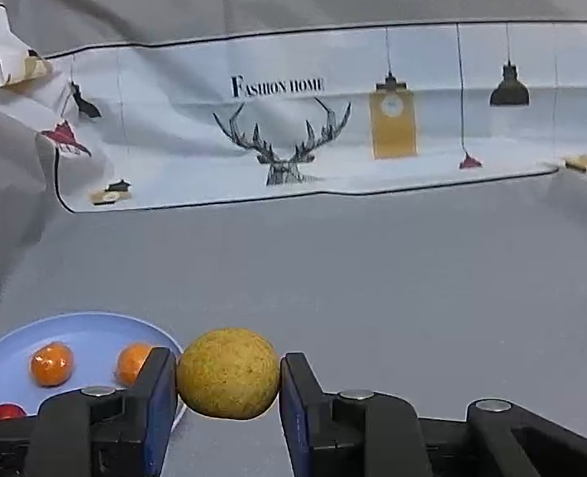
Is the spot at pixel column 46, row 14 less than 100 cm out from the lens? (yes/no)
yes
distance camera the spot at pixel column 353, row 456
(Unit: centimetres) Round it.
about 10 cm
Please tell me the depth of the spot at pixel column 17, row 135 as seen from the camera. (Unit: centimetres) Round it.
about 66 cm
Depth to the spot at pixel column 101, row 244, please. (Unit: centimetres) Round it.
about 72 cm
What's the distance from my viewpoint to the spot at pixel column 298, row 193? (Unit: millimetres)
about 797 mm
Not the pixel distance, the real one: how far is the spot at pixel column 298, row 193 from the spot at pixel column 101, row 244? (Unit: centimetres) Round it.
about 26 cm
